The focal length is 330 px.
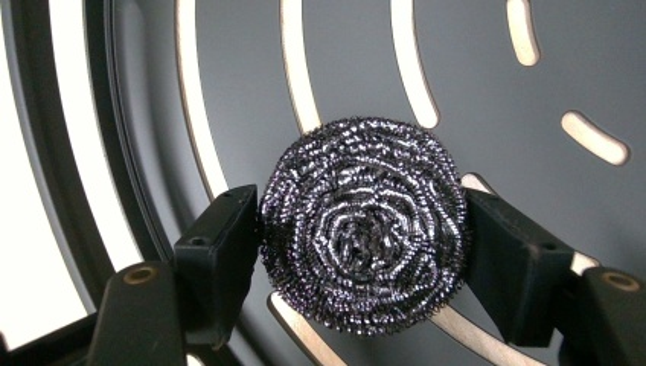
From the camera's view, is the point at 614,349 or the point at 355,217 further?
the point at 355,217

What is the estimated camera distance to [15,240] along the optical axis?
13.1 centimetres

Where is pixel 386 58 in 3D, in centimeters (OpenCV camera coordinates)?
(2.3, -4.5, 12.0)

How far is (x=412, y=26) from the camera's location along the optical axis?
4.70 inches

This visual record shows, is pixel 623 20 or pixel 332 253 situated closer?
pixel 332 253

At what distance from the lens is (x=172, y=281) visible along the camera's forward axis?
61 mm

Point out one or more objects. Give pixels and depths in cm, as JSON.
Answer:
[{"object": "steel wool scourer", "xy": [363, 224], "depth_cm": 6.9}, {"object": "dark slotted tray", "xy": [459, 69], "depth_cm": 11.8}]

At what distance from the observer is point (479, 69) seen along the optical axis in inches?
4.65

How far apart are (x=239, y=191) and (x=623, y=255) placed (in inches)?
5.20

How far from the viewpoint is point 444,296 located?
7.1 centimetres

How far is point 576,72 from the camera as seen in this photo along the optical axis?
0.12m

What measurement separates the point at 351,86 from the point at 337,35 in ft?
0.06

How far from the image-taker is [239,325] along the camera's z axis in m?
0.12

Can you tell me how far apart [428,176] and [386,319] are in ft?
0.11

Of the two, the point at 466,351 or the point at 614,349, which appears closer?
the point at 614,349

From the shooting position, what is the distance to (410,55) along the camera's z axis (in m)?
0.12

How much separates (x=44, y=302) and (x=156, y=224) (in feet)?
0.19

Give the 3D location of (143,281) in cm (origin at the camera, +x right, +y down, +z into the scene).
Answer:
(-3.3, 1.8, 6.1)
